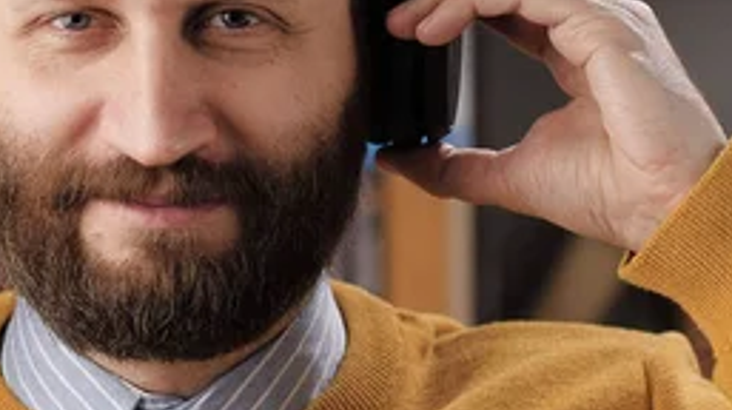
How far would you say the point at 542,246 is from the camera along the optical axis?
9.97 feet

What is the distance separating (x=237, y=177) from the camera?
1.43m

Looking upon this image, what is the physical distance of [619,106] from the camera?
4.73 ft

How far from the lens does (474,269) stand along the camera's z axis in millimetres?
2940

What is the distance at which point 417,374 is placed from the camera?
1.60 meters

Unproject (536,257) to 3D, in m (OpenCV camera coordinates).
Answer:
(0.22, 0.07, 3.04)

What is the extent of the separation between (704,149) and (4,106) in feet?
1.41

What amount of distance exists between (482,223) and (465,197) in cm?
134

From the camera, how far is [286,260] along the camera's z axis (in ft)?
4.83

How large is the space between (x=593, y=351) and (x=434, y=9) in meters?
0.28

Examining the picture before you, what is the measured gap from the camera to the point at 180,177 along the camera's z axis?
1.41 meters

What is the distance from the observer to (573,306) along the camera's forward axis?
9.78 feet

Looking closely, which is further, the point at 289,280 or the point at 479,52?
the point at 479,52

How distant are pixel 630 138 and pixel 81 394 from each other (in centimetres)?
39

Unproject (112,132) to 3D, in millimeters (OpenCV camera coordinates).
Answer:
(-151, -43, 1401)

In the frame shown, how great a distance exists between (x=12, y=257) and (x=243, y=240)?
0.15 m

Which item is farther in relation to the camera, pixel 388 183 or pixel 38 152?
pixel 388 183

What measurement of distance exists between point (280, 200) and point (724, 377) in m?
0.29

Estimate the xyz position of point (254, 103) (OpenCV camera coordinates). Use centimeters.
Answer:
(-7, -6, 144)

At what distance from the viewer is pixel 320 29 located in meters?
1.47
